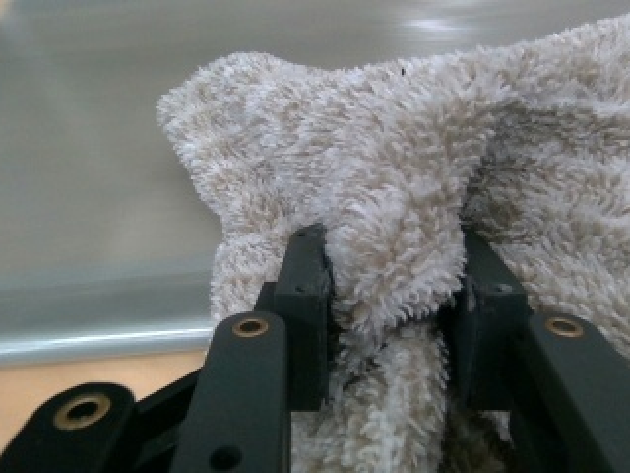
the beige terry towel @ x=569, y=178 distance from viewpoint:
10 cm.
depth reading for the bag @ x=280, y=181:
Can't see any bag.
